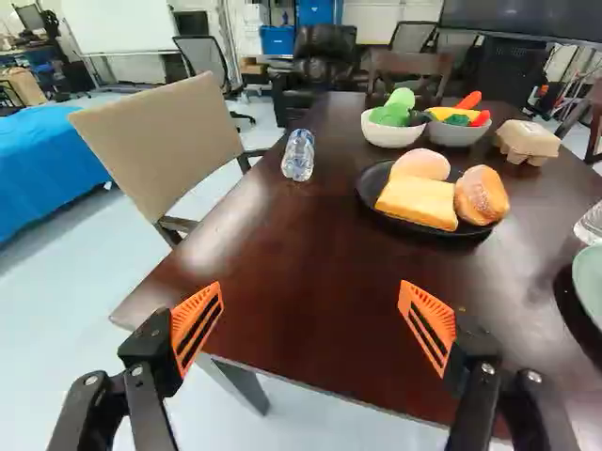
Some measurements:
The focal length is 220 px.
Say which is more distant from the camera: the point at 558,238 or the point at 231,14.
The more distant is the point at 231,14.
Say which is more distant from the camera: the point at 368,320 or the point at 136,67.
The more distant is the point at 136,67.
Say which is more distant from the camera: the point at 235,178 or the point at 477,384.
The more distant is the point at 235,178.
